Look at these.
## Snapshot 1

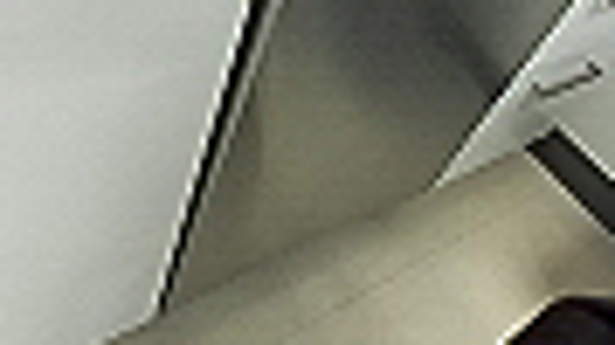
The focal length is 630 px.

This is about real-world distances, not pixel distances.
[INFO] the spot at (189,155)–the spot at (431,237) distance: 0.78 m.
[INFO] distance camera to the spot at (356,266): 1.24 m.
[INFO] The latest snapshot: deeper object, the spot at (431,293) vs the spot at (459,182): The spot at (459,182).
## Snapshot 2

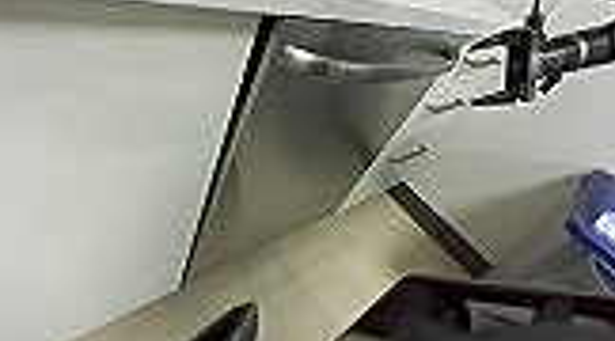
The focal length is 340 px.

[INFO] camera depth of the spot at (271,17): 0.43 m.
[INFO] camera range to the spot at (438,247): 1.54 m.
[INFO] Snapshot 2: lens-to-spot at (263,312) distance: 1.02 m.
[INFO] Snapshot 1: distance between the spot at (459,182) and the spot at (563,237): 0.28 m.
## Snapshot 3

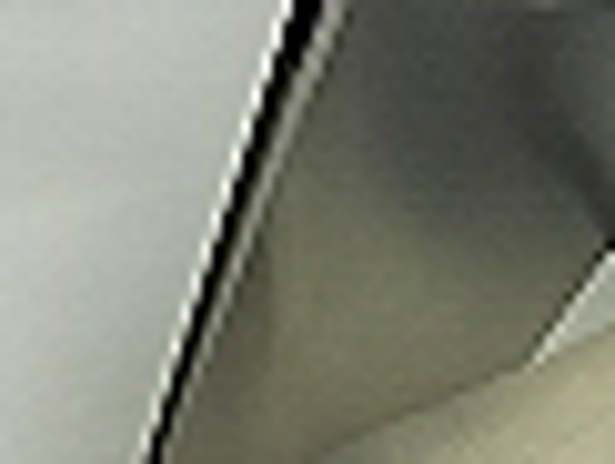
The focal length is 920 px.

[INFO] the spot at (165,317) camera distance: 0.66 m.
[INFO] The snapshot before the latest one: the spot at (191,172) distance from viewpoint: 0.58 m.
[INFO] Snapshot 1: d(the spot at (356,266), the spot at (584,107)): 0.71 m.
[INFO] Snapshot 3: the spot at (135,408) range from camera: 0.75 m.
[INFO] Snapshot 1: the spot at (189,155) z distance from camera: 0.69 m.
